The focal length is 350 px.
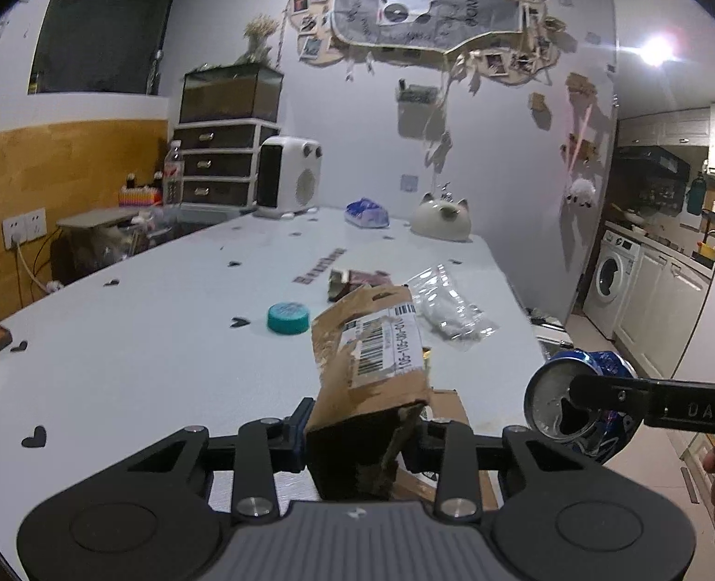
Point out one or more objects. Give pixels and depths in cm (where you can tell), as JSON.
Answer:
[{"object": "dark wrapper", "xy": [357, 280]}, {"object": "clear bag", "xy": [449, 307]}, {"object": "teal lid", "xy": [287, 316], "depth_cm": 36.8}, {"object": "washer", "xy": [611, 275], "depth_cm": 230.3}, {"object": "box", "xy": [371, 354]}, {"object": "table", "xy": [125, 359], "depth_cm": 28.0}]

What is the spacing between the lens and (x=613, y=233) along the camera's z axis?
2362mm

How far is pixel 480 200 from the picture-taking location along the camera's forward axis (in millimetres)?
1061

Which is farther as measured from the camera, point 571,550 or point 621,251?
point 621,251

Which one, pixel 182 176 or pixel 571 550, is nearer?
pixel 571 550

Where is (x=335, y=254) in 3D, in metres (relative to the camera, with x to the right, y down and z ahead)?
(-0.043, -0.069, 0.665)

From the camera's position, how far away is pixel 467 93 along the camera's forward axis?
95.1 cm

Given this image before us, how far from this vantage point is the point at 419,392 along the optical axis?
103 mm

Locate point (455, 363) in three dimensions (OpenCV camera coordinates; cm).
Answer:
(10.5, 7.6, 35.1)

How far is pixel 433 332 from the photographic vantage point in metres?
0.41

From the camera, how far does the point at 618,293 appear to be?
2.17 metres

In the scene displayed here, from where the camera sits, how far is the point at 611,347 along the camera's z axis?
2132 mm

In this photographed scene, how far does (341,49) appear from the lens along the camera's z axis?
0.98 metres

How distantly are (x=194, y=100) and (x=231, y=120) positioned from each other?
200mm

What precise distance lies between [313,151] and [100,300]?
745 millimetres

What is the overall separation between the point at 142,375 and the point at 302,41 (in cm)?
121.6

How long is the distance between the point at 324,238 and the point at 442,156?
0.54 meters

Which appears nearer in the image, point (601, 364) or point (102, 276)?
point (601, 364)
